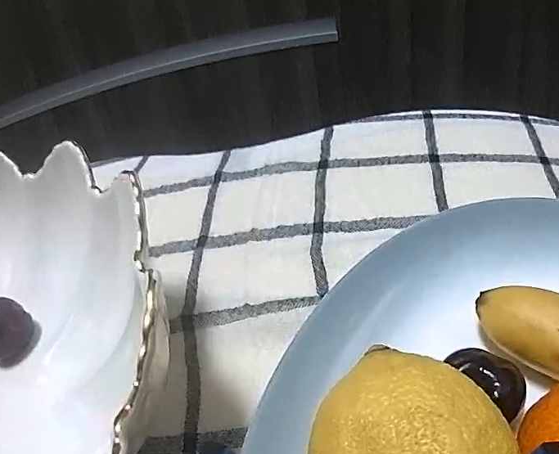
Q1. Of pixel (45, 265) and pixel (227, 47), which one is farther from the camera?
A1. pixel (227, 47)

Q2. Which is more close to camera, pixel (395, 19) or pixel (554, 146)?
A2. pixel (554, 146)

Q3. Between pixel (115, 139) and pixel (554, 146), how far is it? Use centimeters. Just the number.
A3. 67.3

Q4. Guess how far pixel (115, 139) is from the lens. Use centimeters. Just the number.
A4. 77.8

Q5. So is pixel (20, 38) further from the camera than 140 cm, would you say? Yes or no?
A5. no

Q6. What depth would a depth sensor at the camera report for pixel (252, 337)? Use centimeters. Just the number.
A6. 19.8

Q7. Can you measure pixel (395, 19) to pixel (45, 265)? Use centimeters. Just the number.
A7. 59.5

